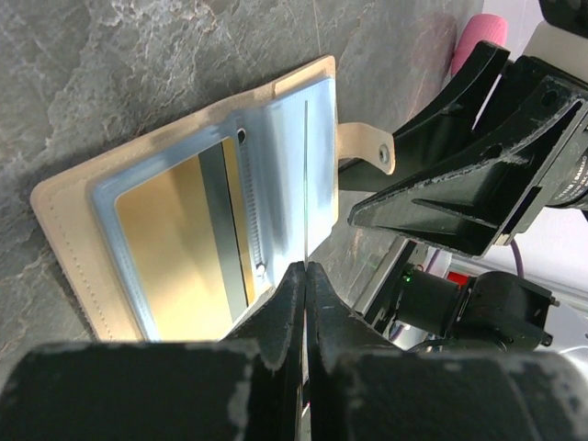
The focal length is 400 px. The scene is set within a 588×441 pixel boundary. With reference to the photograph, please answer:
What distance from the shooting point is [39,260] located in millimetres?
113

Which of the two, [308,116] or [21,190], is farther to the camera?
[308,116]

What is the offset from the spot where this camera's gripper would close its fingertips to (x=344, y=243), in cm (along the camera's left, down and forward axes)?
(-3.3, -0.1, 14.9)

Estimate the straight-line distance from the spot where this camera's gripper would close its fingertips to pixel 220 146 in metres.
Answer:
0.058

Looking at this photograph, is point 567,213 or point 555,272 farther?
point 555,272

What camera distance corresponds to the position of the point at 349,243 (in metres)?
0.307

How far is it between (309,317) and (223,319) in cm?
10.7

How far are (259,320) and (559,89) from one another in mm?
171

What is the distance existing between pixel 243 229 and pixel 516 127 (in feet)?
0.454

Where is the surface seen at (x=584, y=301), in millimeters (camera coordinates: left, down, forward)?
(-502, 141, 659)

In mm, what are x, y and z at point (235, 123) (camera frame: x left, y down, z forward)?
(23, -38, 159)

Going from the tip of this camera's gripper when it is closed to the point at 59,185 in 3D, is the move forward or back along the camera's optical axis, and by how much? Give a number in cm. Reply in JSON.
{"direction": "back", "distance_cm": 3.9}

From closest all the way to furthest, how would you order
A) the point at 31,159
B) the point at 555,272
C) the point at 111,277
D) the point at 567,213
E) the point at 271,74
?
the point at 31,159, the point at 111,277, the point at 271,74, the point at 567,213, the point at 555,272

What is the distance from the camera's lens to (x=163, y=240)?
0.146 m

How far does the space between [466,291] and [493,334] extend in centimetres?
6.1

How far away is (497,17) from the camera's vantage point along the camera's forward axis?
377mm

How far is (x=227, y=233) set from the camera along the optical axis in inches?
6.83

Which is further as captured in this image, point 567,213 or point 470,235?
point 567,213

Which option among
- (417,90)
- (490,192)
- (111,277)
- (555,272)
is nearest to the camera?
(111,277)

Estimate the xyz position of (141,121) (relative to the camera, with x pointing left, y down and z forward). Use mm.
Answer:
(48, -31, 128)

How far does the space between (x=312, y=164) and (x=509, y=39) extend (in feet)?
1.395

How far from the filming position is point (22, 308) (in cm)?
11.3

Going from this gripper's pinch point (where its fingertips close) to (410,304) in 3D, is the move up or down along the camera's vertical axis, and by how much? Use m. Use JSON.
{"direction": "down", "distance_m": 0.071}

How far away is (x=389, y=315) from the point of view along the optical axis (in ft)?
1.400

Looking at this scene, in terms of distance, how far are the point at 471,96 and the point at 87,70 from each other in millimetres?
199

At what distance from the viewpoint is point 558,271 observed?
0.667 metres

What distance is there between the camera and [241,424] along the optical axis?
0.104ft
